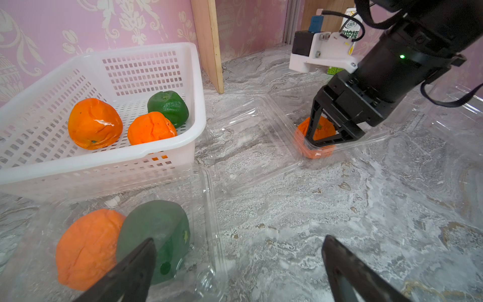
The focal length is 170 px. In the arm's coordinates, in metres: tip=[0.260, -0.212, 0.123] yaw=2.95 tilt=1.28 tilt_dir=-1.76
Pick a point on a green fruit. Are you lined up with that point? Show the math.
Green fruit: at (156, 230)
Where the gripper would land if it went straight down: (242, 287)
Gap right in the image ≈ -0.077 m
Gap up in the image ≈ 0.031 m
Image right, in the arm's axes = (cos(yaw), sin(yaw)) = (cos(2.95), sin(2.95)) = (-0.982, 0.190)
Image up, in the arm's axes = (-sin(yaw), cos(yaw)) = (-0.190, -0.982)
Move = gap right × image right + gap up × image up = -0.077 × (-0.982, 0.190) + 0.031 × (-0.190, -0.982) = (0.070, -0.045) m
Target = tip + move = (0.260, -0.212) + (0.070, -0.045) = (0.330, -0.257) m
Length of the move = √(0.070² + (-0.045)²) = 0.083 m
Lined up (within 0.02 m)? 0.083 ≥ 0.02, so no
